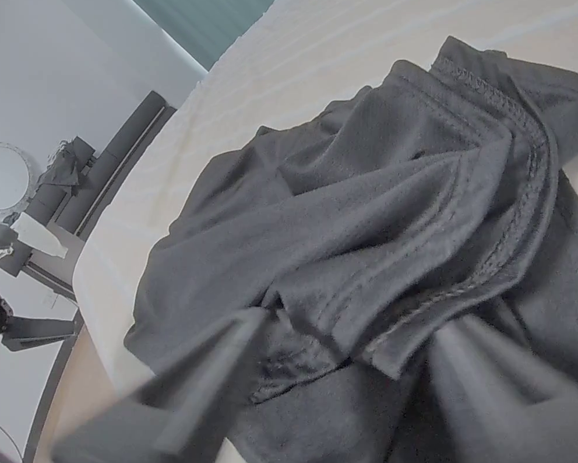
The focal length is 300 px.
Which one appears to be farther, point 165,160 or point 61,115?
point 61,115

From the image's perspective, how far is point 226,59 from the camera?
90.7 centimetres

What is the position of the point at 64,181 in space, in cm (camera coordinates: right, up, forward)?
(-150.0, 25.2, 179.1)

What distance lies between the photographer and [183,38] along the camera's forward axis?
2086mm

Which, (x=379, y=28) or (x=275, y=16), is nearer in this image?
(x=379, y=28)

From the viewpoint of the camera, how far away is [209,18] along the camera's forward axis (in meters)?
1.847

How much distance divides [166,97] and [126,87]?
343 mm

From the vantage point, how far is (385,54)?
223 mm

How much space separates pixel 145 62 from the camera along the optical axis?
2012 mm

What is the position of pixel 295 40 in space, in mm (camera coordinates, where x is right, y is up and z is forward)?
(4, 324, 454)

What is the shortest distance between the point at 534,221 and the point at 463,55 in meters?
0.099

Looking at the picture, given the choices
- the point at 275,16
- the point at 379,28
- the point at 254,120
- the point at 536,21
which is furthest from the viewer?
the point at 275,16

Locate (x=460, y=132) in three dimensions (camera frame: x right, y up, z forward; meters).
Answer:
(0.076, 0.041, 0.115)

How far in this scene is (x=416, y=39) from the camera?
201 mm

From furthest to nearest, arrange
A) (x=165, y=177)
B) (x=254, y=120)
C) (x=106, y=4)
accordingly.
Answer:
(x=106, y=4), (x=165, y=177), (x=254, y=120)

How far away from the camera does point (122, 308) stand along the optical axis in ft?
1.133

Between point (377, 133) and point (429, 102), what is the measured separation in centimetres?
3.2

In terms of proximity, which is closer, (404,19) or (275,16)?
(404,19)

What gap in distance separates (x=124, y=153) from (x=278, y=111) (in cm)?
212.7

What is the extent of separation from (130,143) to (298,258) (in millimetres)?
2341

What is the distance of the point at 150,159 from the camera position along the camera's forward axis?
76.1 centimetres

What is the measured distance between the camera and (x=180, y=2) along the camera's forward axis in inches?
69.41

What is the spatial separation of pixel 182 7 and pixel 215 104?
6.377ft
